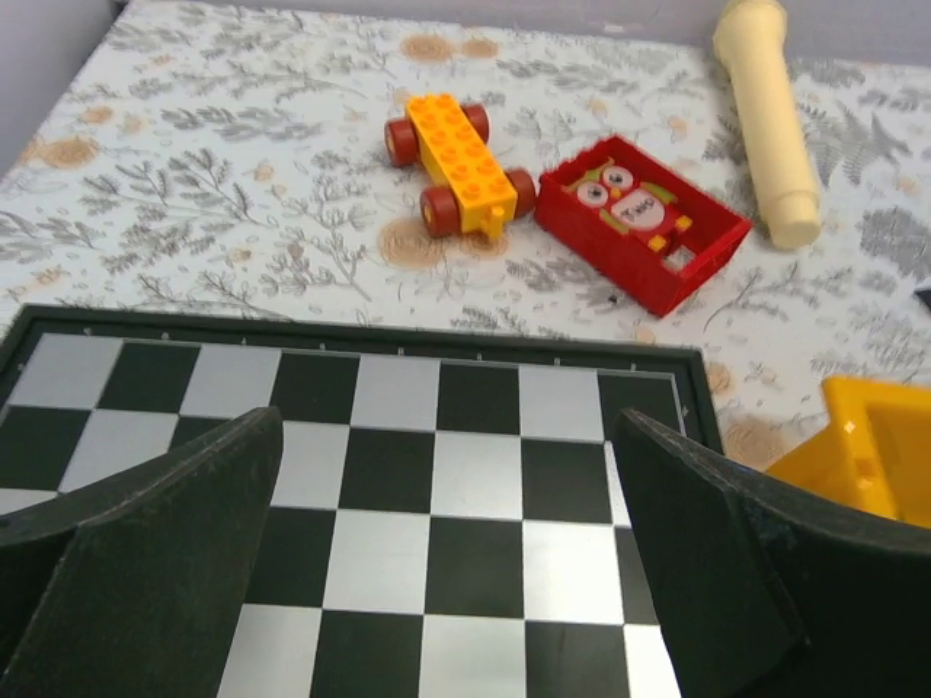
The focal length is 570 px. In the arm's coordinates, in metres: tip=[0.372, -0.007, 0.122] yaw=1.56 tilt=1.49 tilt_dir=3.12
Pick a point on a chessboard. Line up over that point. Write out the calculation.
Chessboard: pixel (447, 556)
Where the gripper would land: (434, 525)
Error right in the picture ≈ 0.005 m
Error up in the picture ≈ -0.011 m
Picture right, in the arm's axes = (cos(yaw), sin(yaw)) = (cos(1.56), sin(1.56)) = (0.011, 1.000)
Picture up, in the arm's axes = (-sin(yaw), cos(yaw)) = (-1.000, 0.011)
Move = error right · picture right + error up · picture up = 0.005 · (0.011, 1.000) + (-0.011) · (-1.000, 0.011) = (0.011, 0.005) m
Goal = tip + move = (0.372, -0.007) + (0.011, 0.005) = (0.383, -0.002) m
Length of the move = √(0.011² + 0.005²) = 0.012 m
Lined up before moving (within 0.02 m)? 0.012 < 0.02, so yes
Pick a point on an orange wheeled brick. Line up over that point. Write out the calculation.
Orange wheeled brick: pixel (438, 199)
Where the gripper would land: (434, 525)
Error right in the picture ≈ -0.002 m
Error up in the picture ≈ 0.174 m
Picture right, in the arm's axes = (cos(yaw), sin(yaw)) = (cos(1.56), sin(1.56)) = (0.011, 1.000)
Picture up, in the arm's axes = (-sin(yaw), cos(yaw)) = (-1.000, 0.011)
Move = error right · picture right + error up · picture up = -0.002 · (0.011, 1.000) + 0.174 · (-1.000, 0.011) = (-0.174, 0.000) m
Goal = tip + move = (0.372, -0.007) + (-0.174, 0.000) = (0.198, -0.007) m
Length of the move = √((-0.174)² + 0.000²) = 0.174 m
Lined up before moving (within 0.02 m)? 0.174 ≥ 0.02, so no
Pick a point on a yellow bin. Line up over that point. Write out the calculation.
Yellow bin: pixel (867, 461)
Where the gripper would land: (434, 525)
Error right in the picture ≈ 0.135 m
Error up in the picture ≈ 0.003 m
Picture right, in the arm's axes = (cos(yaw), sin(yaw)) = (cos(1.56), sin(1.56)) = (0.011, 1.000)
Picture up, in the arm's axes = (-sin(yaw), cos(yaw)) = (-1.000, 0.011)
Move = error right · picture right + error up · picture up = 0.135 · (0.011, 1.000) + 0.003 · (-1.000, 0.011) = (-0.002, 0.135) m
Goal = tip + move = (0.372, -0.007) + (-0.002, 0.135) = (0.370, 0.128) m
Length of the move = √((-0.002)² + 0.135²) = 0.135 m
Lined up before moving (within 0.02 m)? 0.135 ≥ 0.02, so no
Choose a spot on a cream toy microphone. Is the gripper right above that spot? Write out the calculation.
Cream toy microphone: pixel (751, 25)
Where the gripper would land: (434, 525)
Error right in the picture ≈ 0.217 m
Error up in the picture ≈ 0.352 m
Picture right, in the arm's axes = (cos(yaw), sin(yaw)) = (cos(1.56), sin(1.56)) = (0.011, 1.000)
Picture up, in the arm's axes = (-sin(yaw), cos(yaw)) = (-1.000, 0.011)
Move = error right · picture right + error up · picture up = 0.217 · (0.011, 1.000) + 0.352 · (-1.000, 0.011) = (-0.350, 0.221) m
Goal = tip + move = (0.372, -0.007) + (-0.350, 0.221) = (0.022, 0.214) m
Length of the move = √((-0.350)² + 0.221²) = 0.414 m
Lined up (within 0.02 m)? 0.414 ≥ 0.02, so no
